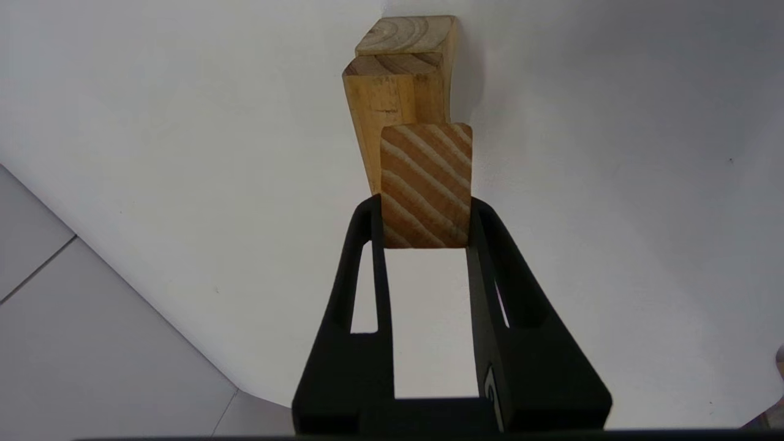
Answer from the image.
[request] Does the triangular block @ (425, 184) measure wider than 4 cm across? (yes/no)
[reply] no
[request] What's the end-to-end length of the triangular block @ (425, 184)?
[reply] I make the triangular block @ (425, 184) about 3.4 cm.
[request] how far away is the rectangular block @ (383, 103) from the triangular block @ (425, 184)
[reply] Straight line: 3.2 cm.
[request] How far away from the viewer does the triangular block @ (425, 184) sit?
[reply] 10.7 cm.
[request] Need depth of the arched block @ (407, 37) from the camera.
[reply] The depth is 13.0 cm.
